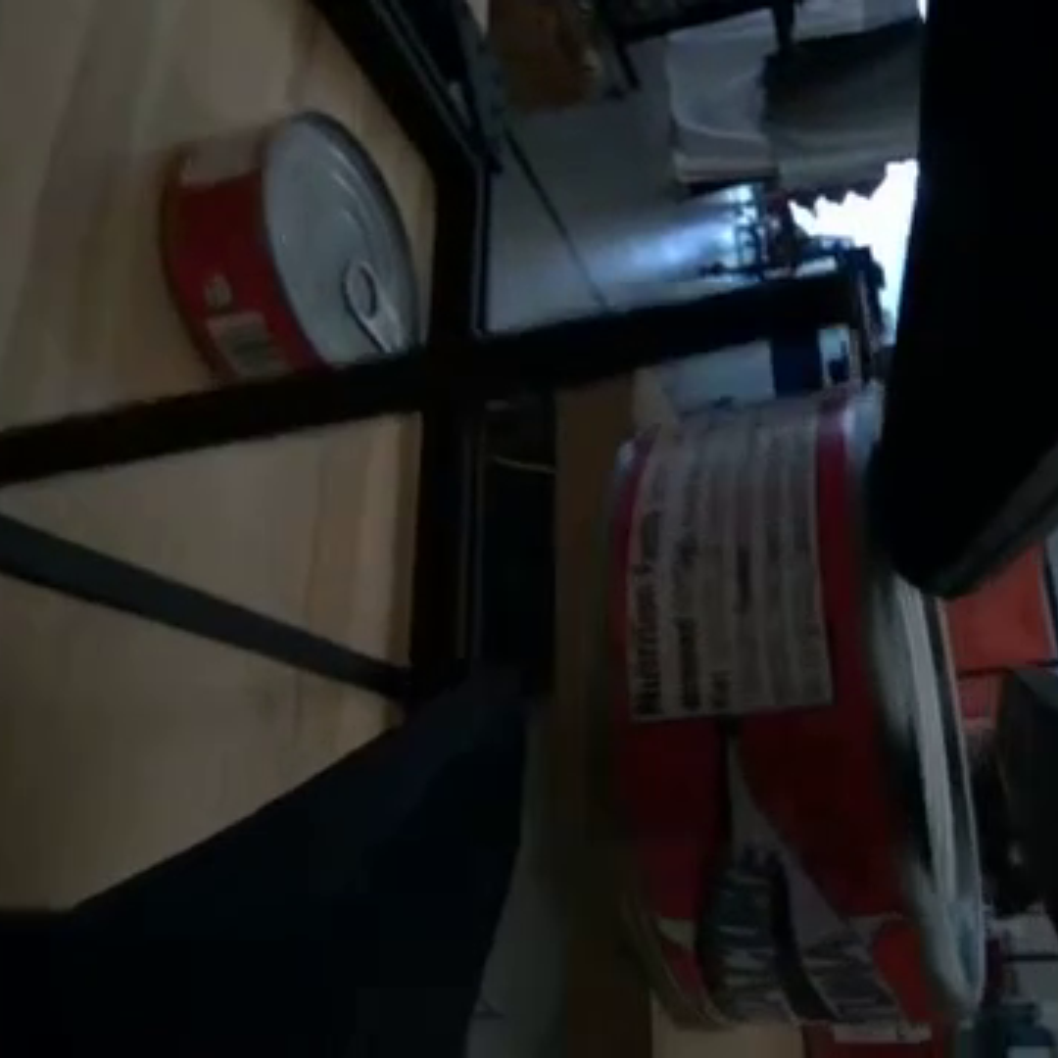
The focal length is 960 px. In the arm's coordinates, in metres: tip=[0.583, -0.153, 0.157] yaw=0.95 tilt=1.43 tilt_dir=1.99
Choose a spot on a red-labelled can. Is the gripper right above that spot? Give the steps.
Red-labelled can: at (783, 706)
Spot straight below the gripper: (760, 696)
Offset right in the image ≈ -0.013 m, after correcting for the viewing angle (in raw pixels, the point is right of the landing spot)
Offset up in the image ≈ -0.008 m
Image right, in the arm's axes = (cos(yaw), sin(yaw)) = (cos(0.95), sin(0.95)) = (0.582, 0.813)
Image up, in the arm's axes = (-sin(yaw), cos(yaw)) = (-0.813, 0.582)
Move = offset right · image right + offset up · image up = -0.013 · (0.582, 0.813) + (-0.008) · (-0.813, 0.582) = (-0.001, -0.015) m
New position = tip + move = (0.583, -0.153) + (-0.001, -0.015) = (0.582, -0.168) m
Distance to move = √((-0.001)² + (-0.015)²) = 0.015 m
Lined up (within 0.02 m)? 0.015 < 0.02, so yes
